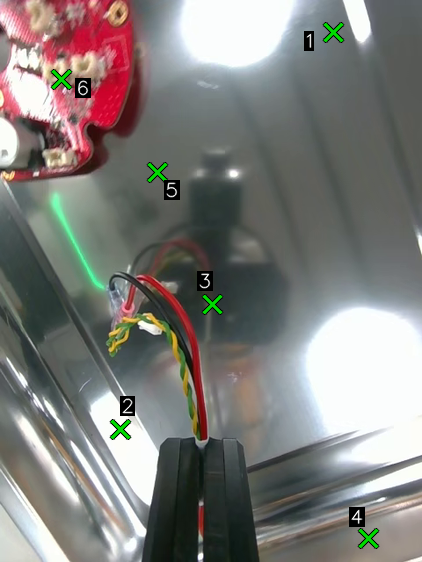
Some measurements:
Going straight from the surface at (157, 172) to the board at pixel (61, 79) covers 1.8 in.
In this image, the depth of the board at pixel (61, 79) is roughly 4.5 in.
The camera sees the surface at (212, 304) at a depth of 5.9 in.
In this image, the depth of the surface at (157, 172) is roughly 5.4 in.
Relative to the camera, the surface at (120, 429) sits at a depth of 6.6 in.
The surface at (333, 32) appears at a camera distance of 4.9 in.
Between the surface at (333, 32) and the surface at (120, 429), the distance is 7.5 in.
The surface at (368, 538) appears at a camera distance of 6.2 in.
